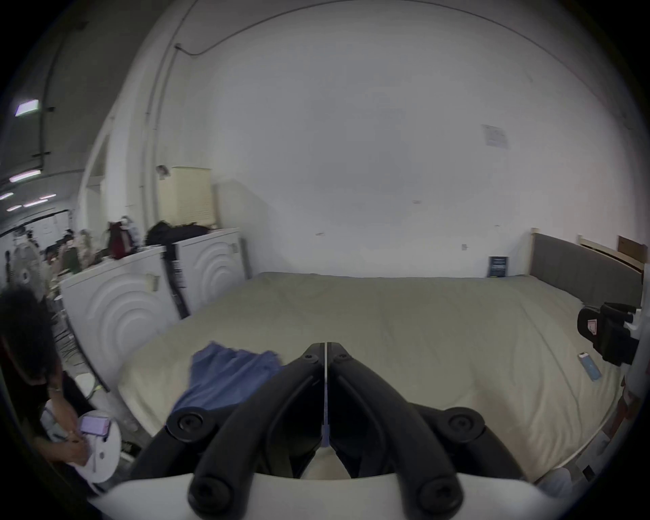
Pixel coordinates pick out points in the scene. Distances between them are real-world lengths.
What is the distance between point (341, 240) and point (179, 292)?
3.365ft

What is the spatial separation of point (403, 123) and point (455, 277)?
1.069 m

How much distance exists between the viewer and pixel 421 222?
1.097 metres

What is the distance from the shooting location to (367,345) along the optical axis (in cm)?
56.0

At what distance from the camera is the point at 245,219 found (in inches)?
57.75

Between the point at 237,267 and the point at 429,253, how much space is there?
1264 millimetres

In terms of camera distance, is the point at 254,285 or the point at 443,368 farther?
the point at 254,285

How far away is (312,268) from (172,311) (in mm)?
955

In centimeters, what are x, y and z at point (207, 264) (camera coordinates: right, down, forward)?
(-66.3, 2.0, 95.6)

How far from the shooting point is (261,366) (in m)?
0.465

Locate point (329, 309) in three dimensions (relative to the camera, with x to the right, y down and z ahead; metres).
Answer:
(0.017, 0.208, 0.800)

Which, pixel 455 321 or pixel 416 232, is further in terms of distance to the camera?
pixel 416 232

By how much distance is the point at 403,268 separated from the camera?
1.201 metres

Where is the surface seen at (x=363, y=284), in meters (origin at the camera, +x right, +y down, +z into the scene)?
(0.214, 0.132, 1.059)

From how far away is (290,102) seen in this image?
111.4 cm

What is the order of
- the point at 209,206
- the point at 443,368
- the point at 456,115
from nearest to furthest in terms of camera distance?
1. the point at 443,368
2. the point at 456,115
3. the point at 209,206

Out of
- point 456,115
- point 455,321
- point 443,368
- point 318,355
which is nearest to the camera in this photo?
point 318,355

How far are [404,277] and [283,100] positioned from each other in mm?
1592

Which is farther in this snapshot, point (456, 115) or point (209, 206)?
point (209, 206)

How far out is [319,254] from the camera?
1.358 metres

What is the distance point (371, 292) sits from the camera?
0.940 meters

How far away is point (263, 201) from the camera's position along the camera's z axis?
138.6cm

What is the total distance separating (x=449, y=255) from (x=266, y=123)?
163.5 cm
